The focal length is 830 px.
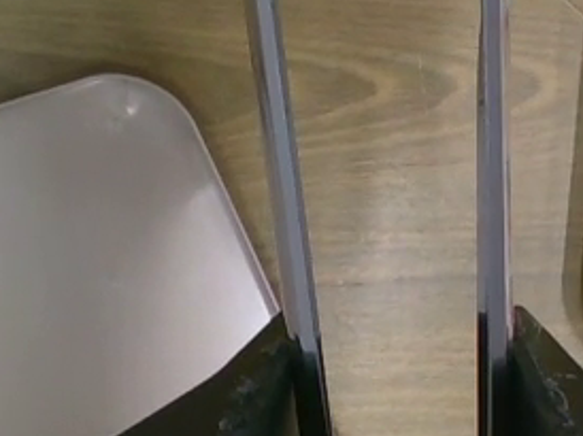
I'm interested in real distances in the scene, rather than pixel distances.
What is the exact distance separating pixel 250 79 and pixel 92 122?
46 millimetres

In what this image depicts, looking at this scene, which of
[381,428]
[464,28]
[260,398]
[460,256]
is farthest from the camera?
[381,428]

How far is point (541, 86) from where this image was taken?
242mm

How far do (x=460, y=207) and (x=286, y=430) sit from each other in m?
0.150

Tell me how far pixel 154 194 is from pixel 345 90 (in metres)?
0.063

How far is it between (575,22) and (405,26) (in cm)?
5.1

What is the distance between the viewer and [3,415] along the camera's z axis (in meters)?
0.280

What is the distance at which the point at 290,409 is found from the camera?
123 mm

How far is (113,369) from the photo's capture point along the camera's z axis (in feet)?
0.895

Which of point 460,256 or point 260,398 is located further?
point 460,256

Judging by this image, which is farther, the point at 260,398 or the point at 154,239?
the point at 154,239

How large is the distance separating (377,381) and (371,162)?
0.075 m

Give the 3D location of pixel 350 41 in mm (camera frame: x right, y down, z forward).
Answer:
(17, -51, 241)

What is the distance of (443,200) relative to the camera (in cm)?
25.5

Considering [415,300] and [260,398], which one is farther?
[415,300]

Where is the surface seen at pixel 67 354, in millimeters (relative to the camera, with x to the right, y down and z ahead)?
(-69, 43, 272)

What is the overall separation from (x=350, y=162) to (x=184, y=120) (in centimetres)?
5.0

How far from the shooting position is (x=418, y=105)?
0.806ft

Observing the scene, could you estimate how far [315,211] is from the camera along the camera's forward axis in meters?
0.257

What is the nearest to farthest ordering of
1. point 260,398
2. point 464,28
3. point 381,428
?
point 260,398, point 464,28, point 381,428

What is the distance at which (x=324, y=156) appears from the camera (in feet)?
0.825

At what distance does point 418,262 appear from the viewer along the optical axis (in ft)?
0.858

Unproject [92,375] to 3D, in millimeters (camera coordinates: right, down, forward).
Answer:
(-62, 50, 274)
